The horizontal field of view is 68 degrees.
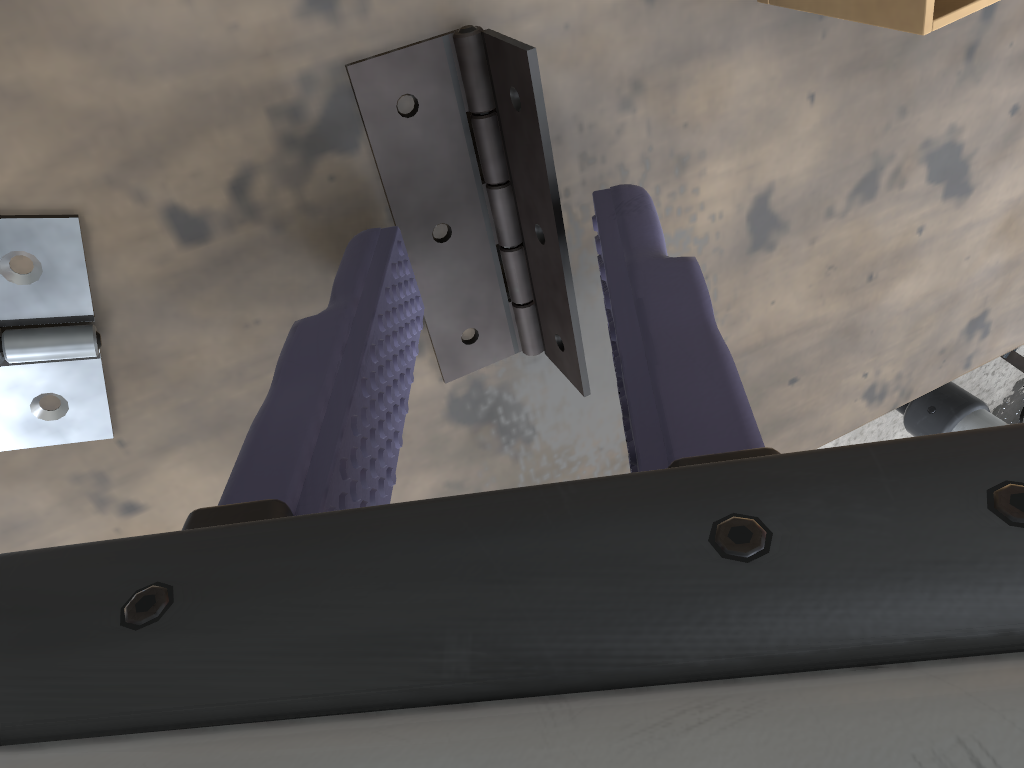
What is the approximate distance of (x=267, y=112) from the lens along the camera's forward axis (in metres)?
0.138

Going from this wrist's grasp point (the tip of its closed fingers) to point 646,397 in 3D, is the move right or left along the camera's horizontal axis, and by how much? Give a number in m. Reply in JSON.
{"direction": "right", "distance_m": 0.018}

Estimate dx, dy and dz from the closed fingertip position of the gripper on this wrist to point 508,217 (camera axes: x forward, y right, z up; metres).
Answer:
(0.012, 0.001, 0.010)

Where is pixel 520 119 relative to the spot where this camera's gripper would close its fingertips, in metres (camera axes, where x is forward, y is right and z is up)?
(-0.011, 0.003, 0.022)

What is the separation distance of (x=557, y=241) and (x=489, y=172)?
2.3 centimetres

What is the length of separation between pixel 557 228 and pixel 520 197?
1.6cm

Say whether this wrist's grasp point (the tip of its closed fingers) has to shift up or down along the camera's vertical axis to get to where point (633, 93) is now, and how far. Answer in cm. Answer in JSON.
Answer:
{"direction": "up", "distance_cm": 3.7}

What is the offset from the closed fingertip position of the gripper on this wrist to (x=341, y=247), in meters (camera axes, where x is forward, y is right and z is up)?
(0.007, -0.034, 0.002)

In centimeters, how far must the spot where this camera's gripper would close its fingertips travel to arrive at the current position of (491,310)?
3.0

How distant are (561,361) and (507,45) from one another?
0.071m

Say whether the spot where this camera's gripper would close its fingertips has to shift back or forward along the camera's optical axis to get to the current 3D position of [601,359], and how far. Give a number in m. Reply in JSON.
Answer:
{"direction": "forward", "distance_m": 0.052}

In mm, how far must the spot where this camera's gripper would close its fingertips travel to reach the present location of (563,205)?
31

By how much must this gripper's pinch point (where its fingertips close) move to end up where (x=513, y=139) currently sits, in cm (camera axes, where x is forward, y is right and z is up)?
(-0.4, 0.2, 2.1)

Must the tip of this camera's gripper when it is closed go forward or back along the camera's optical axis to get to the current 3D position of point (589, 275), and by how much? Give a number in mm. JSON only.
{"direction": "forward", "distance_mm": 36}

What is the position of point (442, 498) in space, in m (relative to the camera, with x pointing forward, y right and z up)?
(0.069, -0.006, -0.010)

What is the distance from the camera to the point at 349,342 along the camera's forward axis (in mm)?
117

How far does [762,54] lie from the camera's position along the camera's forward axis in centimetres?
17.5

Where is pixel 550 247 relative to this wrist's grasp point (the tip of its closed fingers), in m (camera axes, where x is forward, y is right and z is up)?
(0.001, 0.009, 0.001)

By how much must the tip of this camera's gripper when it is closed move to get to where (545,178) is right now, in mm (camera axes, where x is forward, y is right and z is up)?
(-11, 8, 12)

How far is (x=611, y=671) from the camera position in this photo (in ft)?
0.174
